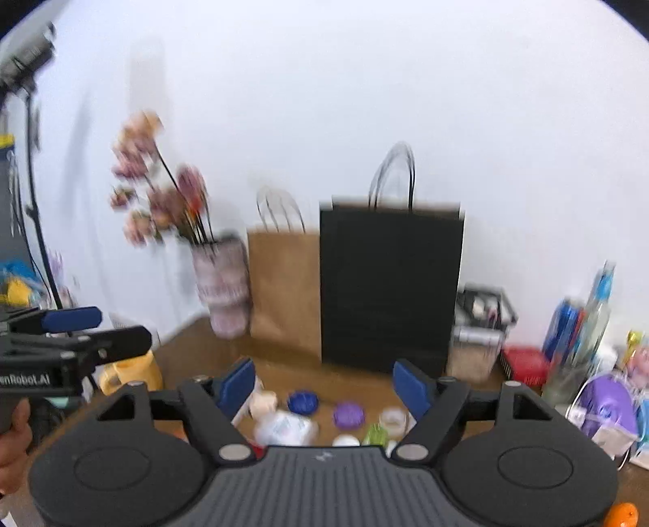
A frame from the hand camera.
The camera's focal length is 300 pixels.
> Estimate the camera's range to the tall black paper bag at pixel [389, 283]. I need it in cm.
51.8
> Give me the range from the camera to the point at [190, 148]. I need it in cm.
68.0
> The ridged blue plastic cap at pixel [302, 401] is how far from the camera? I need it in cm.
50.5
> Which has the lower depth value, the point at [133, 138] or the point at [503, 314]?
point at [133, 138]
> 30 centimetres: is the point at [265, 106] farther than that from the camera?
yep
> Compute the depth of the point at [407, 53] in camera coordinates. I need it in cm.
42.1
